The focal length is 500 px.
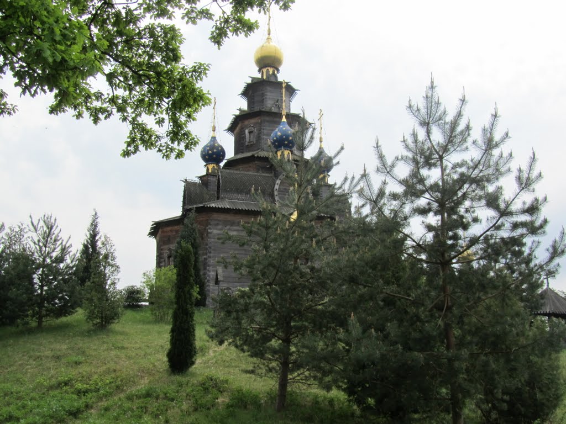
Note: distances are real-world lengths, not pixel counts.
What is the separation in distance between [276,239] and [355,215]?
61.8 inches

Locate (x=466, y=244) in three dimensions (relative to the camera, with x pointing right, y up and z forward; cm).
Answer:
(284, -51, 776)

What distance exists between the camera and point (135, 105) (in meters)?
7.77

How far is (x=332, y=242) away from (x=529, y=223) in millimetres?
3890

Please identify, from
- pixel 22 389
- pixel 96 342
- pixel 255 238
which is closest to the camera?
pixel 22 389

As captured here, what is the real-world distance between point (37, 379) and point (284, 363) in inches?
255

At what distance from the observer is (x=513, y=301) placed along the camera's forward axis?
7.45 m

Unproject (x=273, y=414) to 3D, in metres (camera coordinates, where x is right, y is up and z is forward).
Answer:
(-0.19, -3.94, 9.75)

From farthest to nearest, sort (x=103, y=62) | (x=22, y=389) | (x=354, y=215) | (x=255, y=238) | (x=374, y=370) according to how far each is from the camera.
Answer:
(x=255, y=238)
(x=22, y=389)
(x=354, y=215)
(x=374, y=370)
(x=103, y=62)

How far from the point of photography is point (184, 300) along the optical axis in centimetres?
1318

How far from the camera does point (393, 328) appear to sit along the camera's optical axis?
729cm

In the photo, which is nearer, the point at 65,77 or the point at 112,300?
the point at 65,77

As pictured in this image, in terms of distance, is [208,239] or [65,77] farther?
[208,239]

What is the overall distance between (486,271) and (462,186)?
135cm

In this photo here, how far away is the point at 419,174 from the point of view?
26.6 feet

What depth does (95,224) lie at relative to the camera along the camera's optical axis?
28.4 metres

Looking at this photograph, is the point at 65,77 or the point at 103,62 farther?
the point at 103,62

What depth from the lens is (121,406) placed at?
33.9ft

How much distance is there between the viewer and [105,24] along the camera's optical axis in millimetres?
7023

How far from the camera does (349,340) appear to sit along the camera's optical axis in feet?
25.7

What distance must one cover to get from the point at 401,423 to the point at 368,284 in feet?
8.43

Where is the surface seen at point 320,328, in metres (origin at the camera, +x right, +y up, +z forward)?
(0.71, -2.23, 9.59)

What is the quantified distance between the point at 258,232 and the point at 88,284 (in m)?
10.7
